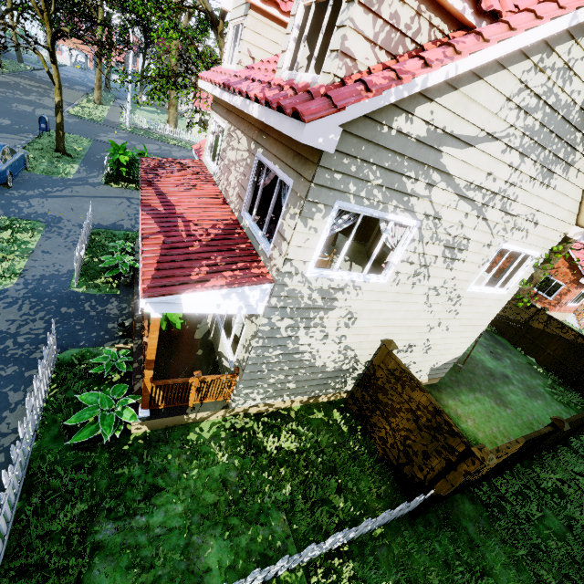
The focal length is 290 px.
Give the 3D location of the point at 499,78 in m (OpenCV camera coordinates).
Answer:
(3.07, -3.15, 4.32)

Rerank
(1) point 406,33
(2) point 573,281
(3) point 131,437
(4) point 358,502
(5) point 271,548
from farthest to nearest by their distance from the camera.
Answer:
(2) point 573,281 > (4) point 358,502 > (3) point 131,437 > (5) point 271,548 > (1) point 406,33

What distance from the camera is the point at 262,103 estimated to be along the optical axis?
4559 millimetres

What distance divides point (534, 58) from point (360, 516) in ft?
28.3

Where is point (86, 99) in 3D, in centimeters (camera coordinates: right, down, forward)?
(-2447, -2284, 3472)

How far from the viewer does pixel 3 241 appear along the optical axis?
9.60 metres

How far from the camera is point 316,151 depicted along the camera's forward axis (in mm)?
4098

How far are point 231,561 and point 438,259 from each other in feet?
22.5

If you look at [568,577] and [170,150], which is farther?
[170,150]

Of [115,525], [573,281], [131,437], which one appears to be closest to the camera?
[115,525]

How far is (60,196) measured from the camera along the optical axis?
1330 centimetres

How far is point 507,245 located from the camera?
709cm

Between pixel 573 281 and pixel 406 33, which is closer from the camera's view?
pixel 406 33

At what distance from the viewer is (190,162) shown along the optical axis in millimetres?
10195

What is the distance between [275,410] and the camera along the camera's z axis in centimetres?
744

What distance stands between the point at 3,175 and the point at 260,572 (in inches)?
642

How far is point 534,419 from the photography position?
11016 mm

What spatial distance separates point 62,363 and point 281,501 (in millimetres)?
5802

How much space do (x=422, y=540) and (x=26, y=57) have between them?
244 feet

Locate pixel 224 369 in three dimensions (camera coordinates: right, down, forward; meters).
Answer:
(-1.65, 1.90, 7.19)

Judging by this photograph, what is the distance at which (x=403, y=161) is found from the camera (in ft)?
14.9

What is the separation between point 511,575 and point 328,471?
13.8ft

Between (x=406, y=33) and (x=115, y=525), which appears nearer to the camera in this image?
(x=406, y=33)
